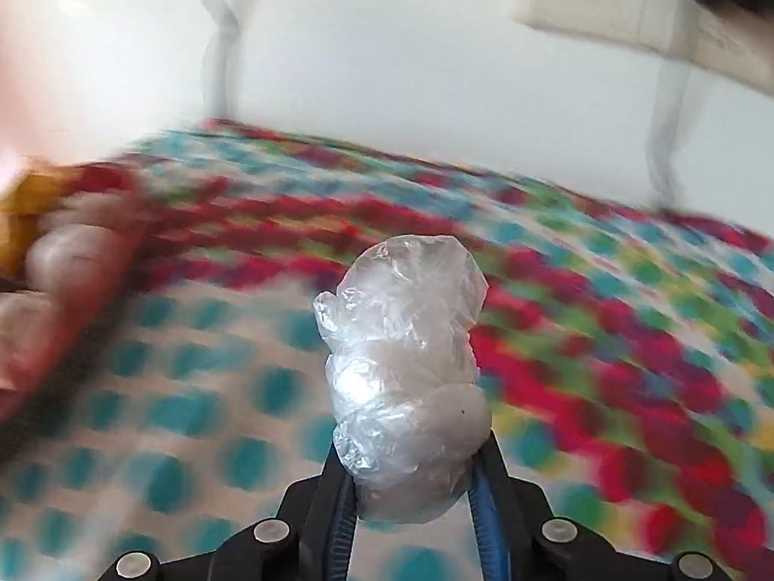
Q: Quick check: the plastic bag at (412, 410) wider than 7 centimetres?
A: No.
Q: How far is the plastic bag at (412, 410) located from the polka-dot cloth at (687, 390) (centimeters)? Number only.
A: 16.5
